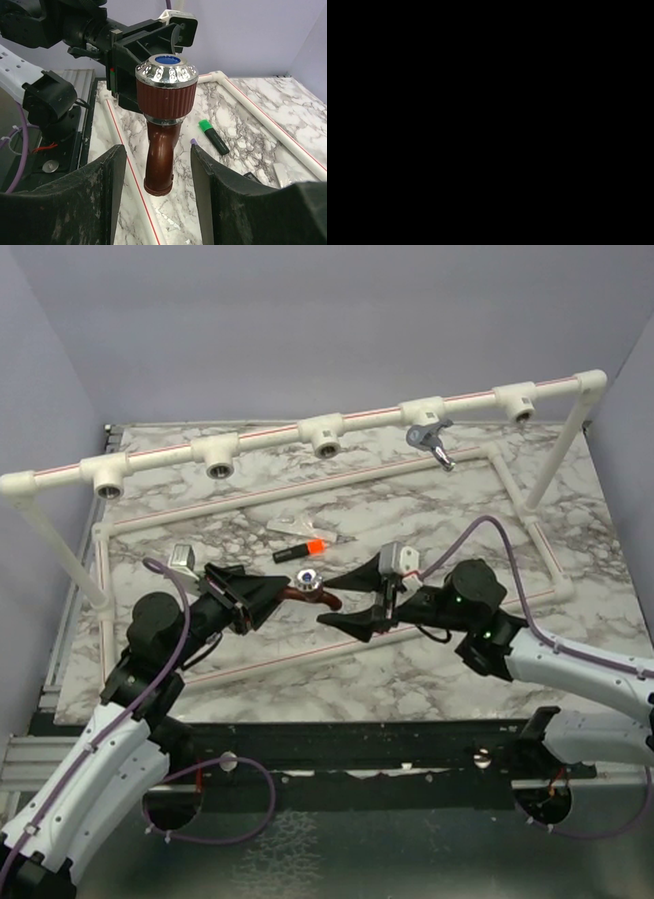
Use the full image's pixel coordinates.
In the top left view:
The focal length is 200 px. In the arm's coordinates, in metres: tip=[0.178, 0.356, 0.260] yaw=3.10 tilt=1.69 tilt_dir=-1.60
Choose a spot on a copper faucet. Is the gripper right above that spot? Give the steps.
Copper faucet: at (164, 102)
Going straight down, the gripper lands at: (157, 150)
Gap right in the image: about 0.001 m
Gap up in the image: about -0.005 m (as if seen from straight overhead; perspective puts the point's pixel above the landing spot)
Image right, in the arm's axes = (cos(yaw), sin(yaw)) = (cos(3.10), sin(3.10)) = (-0.999, 0.042)
Image up, in the arm's axes = (-sin(yaw), cos(yaw)) = (-0.042, -0.999)
Move = gap right * image right + gap up * image up = 0.001 * (-0.999, 0.042) + (-0.005) * (-0.042, -0.999) = (-0.001, 0.005) m
New position = tip + move = (0.178, 0.356) + (-0.001, 0.005) = (0.177, 0.361) m
Distance to move = sqrt((-0.001)^2 + 0.005^2) = 0.005 m
Lined up (within 0.02 m)? 0.005 < 0.02, so yes
